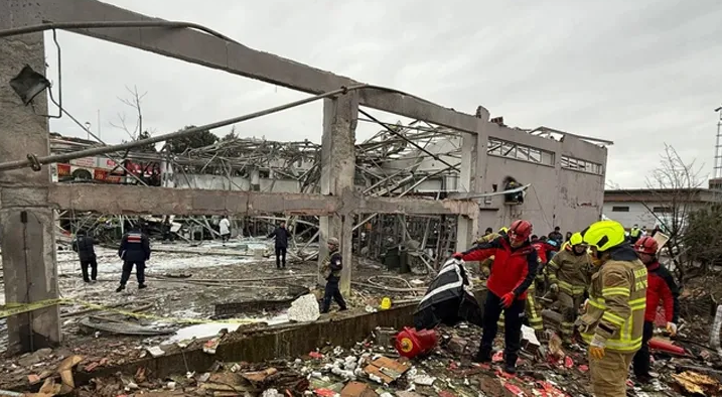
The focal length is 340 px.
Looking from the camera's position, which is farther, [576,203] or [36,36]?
[576,203]

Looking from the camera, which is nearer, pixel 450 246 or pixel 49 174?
pixel 49 174

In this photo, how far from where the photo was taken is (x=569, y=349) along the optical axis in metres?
5.36

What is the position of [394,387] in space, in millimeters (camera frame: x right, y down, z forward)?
(351, 2024, 3721)

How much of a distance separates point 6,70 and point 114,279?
6.56 metres

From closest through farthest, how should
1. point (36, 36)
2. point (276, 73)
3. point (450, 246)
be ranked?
1. point (36, 36)
2. point (276, 73)
3. point (450, 246)

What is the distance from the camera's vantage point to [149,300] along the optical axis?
7.18 metres

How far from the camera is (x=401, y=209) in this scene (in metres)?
7.92

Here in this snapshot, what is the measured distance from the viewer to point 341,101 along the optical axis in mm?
6897

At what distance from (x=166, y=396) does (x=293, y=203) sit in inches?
145

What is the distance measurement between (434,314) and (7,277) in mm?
5287

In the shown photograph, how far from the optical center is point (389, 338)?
4787 millimetres

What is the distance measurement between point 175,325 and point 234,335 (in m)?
2.32

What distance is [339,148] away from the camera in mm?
6989

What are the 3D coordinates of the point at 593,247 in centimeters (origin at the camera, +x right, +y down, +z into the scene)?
(226, 47, 339)

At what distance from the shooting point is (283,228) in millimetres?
11104

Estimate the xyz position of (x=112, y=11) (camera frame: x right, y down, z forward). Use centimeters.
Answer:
(-341, -256, 454)

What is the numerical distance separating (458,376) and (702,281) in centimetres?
954

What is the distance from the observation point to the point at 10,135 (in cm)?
397

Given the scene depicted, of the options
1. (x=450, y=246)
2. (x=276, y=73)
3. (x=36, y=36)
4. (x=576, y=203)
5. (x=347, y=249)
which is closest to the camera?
(x=36, y=36)

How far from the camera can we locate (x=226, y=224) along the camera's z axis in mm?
16625

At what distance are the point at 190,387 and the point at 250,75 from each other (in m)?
4.64

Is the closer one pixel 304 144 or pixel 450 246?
pixel 450 246
